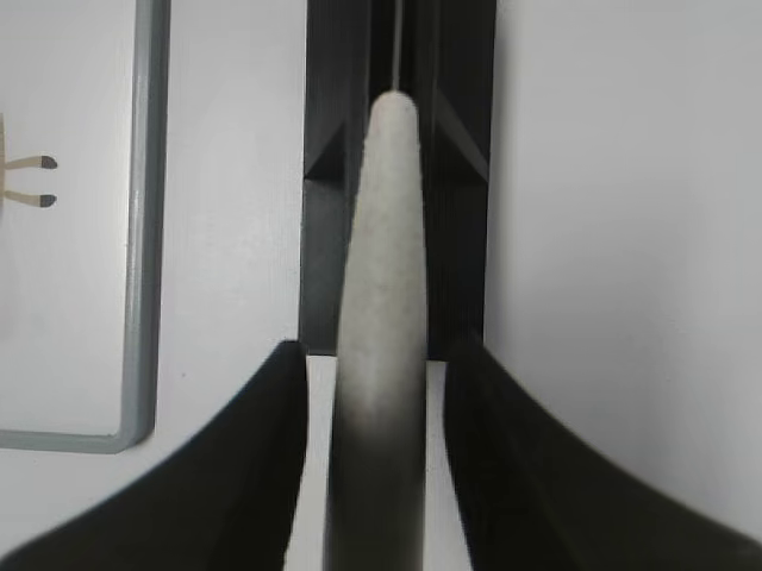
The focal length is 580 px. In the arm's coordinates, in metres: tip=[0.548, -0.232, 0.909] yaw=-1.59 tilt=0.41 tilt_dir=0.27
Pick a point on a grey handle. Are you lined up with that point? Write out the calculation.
Grey handle: at (381, 299)
Going straight down, the gripper lands at: (377, 386)
Offset right in the image ≈ 0.003 m
Offset up in the image ≈ 0.020 m
Image right, in the arm's axes = (cos(yaw), sin(yaw)) = (cos(-1.59), sin(-1.59)) = (-0.019, -1.000)
Image up, in the arm's axes = (-sin(yaw), cos(yaw)) = (1.000, -0.019)
Move = offset right × image right + offset up × image up = 0.003 × (-0.019, -1.000) + 0.020 × (1.000, -0.019) = (0.020, -0.003) m
Goal = tip + move = (0.548, -0.232) + (0.020, -0.003) = (0.568, -0.235) m
Distance to move = √(0.020² + (-0.003)²) = 0.02022 m
Lined up (within 0.02 m)? 0.02022 ≥ 0.02, so no
